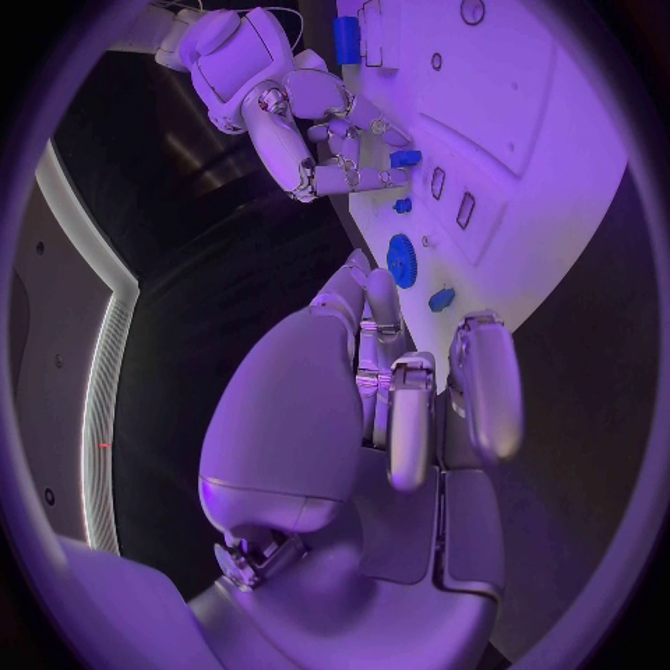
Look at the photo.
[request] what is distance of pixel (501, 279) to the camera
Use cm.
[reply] 11.2
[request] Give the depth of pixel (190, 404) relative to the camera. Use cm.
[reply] 61.7
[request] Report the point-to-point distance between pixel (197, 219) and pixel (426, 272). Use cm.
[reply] 150.2
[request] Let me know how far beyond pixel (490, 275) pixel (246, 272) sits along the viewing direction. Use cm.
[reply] 71.3
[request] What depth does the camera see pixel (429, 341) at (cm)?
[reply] 24.5
